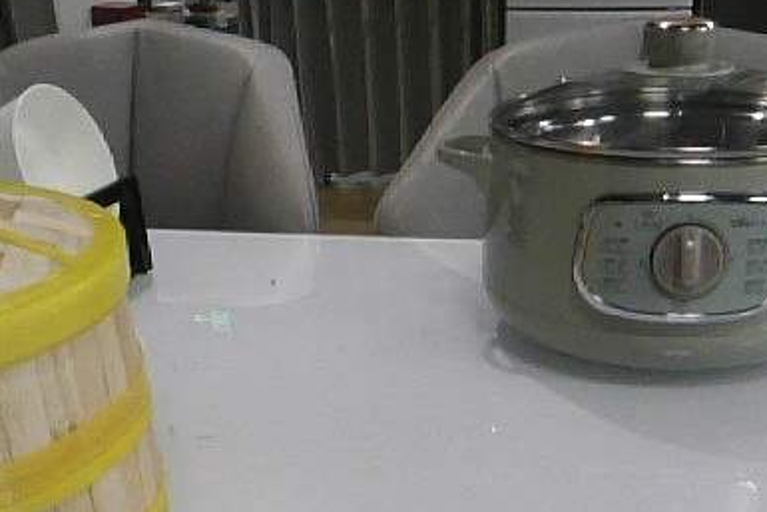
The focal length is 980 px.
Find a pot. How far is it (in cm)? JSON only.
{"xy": [676, 200], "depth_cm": 53.2}
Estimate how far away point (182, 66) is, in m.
1.021
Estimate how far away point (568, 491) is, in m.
0.487
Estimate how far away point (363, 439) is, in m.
0.545
